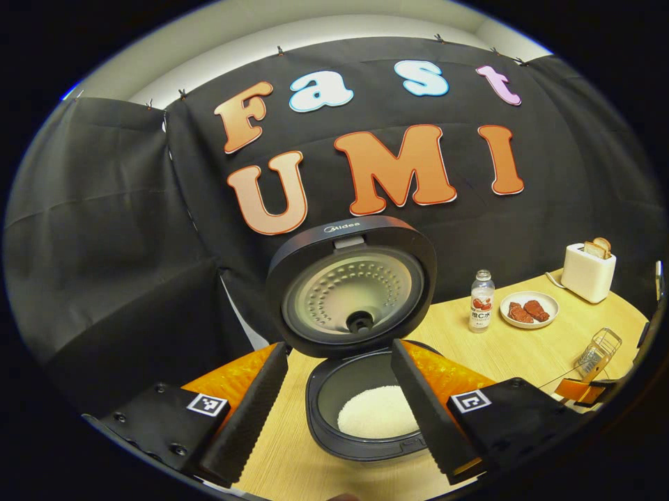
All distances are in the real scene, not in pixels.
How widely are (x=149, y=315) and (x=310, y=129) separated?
0.898 meters

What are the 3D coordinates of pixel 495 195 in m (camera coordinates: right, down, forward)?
(0.532, -0.210, 0.576)

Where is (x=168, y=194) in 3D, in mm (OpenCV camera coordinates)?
(-693, -268, 711)

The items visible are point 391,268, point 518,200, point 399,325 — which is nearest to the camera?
point 391,268

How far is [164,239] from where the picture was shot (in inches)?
26.17

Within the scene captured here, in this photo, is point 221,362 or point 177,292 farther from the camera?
point 221,362

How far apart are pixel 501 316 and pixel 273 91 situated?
120.5cm

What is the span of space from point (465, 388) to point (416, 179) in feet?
2.215

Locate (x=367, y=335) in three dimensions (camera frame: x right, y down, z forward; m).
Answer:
(0.056, 0.161, 0.345)

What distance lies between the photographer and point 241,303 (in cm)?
96.3

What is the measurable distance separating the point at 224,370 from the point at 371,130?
75.6 centimetres

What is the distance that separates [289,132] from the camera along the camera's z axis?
67.5cm

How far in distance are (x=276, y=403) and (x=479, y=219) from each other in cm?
84.3

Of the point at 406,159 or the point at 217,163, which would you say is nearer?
the point at 406,159

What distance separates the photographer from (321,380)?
0.292 metres

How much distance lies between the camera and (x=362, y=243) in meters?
0.240

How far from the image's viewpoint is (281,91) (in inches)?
24.95

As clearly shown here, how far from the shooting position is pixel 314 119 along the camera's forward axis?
645 millimetres

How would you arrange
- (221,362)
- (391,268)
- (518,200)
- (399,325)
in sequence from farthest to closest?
1. (221,362)
2. (518,200)
3. (399,325)
4. (391,268)

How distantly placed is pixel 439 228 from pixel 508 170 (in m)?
0.356

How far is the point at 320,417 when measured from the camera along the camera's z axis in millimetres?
221

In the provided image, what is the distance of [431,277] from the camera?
0.287 metres

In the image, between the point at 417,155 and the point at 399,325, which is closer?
the point at 399,325
